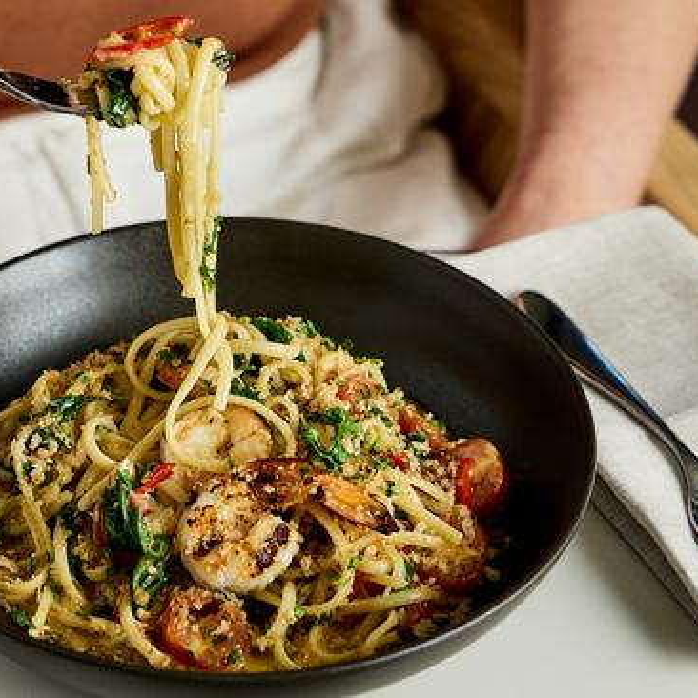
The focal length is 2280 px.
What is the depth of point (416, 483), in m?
0.789
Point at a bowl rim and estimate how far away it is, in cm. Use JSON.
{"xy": [327, 668], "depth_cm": 67.6}
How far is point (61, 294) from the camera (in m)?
0.863
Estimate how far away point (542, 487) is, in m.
0.788
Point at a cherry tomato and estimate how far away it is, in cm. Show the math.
Pixel: (138, 39)
Edge pixels: (88, 56), (191, 21)
Apparent size = sqrt((191 - 88)^2 + (56 - 21)^2) = 109 px
Physical size ≈ 3.7 cm
Depth = focal length * physical size / apparent size = 2280 * 3.7 / 109 = 77.4 cm
